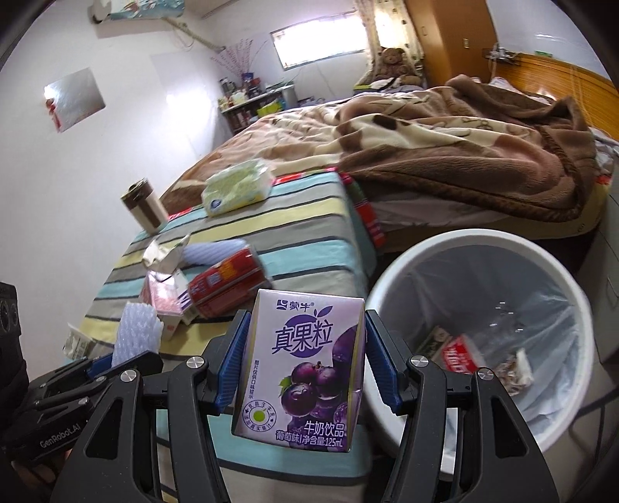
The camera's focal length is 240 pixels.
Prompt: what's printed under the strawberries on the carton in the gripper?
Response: those aren't strawberries, the carton shows dark purple grapes.

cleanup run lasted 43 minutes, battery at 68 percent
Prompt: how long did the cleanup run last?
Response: 43 minutes

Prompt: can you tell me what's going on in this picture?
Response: a black gripper is holding up a small drink carton in a bedroom, with a striped table, a lined trash bin and a bed with a rumpled blanket around it.

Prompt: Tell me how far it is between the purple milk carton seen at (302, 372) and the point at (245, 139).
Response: Approximately 120.8 cm

